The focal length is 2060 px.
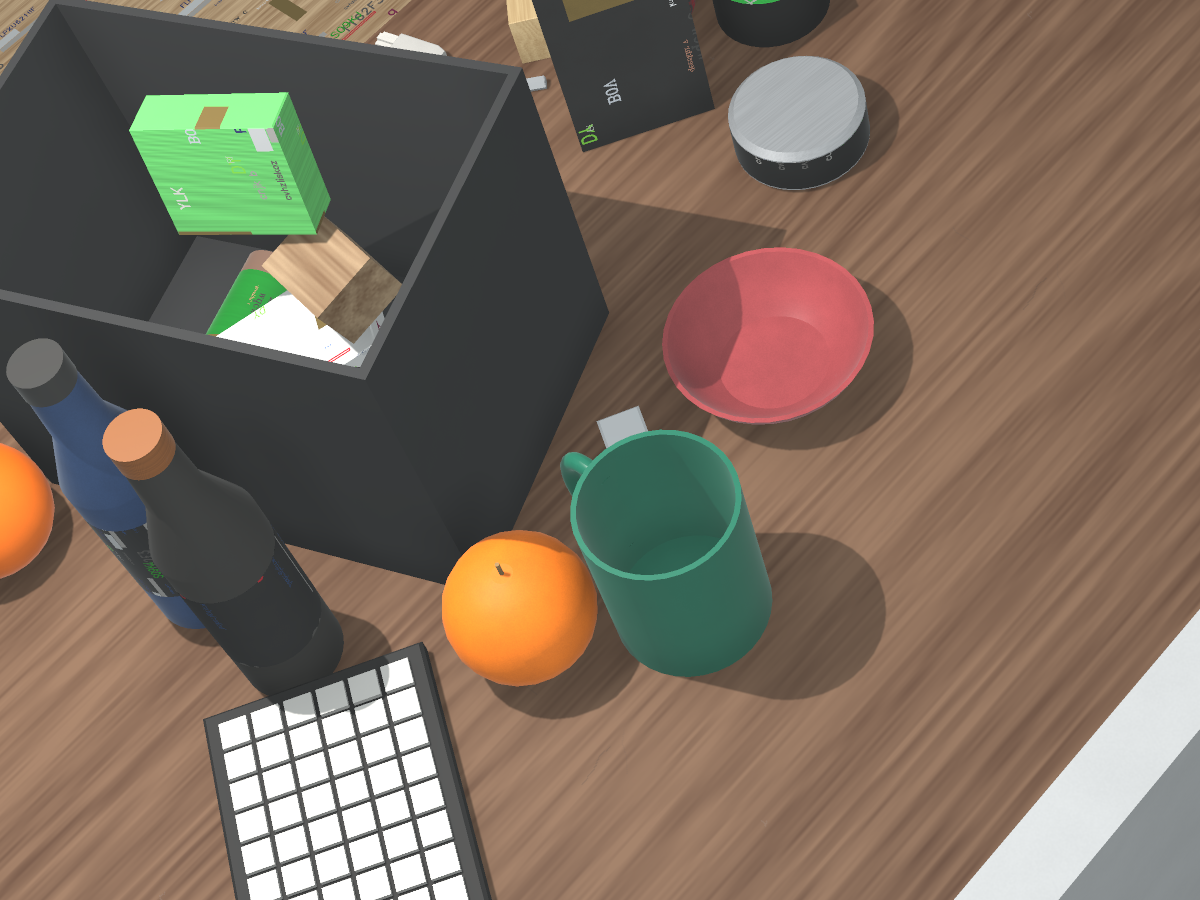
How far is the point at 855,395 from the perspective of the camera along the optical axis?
3.881 ft

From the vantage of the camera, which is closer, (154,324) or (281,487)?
(154,324)

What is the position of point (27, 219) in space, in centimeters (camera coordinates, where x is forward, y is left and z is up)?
(119.1, 33.1, 13.3)

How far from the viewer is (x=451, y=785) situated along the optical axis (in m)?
1.090

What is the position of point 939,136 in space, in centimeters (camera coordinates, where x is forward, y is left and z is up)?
(127.0, -20.9, 19.3)

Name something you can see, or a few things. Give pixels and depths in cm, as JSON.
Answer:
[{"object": "bowl", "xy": [768, 335], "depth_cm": 121.3}, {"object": "box", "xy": [231, 164], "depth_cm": 109.2}]

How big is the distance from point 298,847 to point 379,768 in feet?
0.193

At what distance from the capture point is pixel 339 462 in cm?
108.0

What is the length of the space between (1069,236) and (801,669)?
31.5 cm

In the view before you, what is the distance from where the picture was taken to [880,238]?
1238 mm

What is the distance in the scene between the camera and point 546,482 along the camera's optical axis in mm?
1196

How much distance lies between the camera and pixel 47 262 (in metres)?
1.216

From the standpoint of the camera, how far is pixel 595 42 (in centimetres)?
124.8

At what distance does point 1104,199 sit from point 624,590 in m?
0.403

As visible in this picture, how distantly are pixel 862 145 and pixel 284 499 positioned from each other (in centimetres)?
41.5

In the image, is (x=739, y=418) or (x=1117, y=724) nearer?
(x=1117, y=724)

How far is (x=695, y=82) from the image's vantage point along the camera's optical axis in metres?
1.296

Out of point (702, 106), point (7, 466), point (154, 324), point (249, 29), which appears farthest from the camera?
point (702, 106)
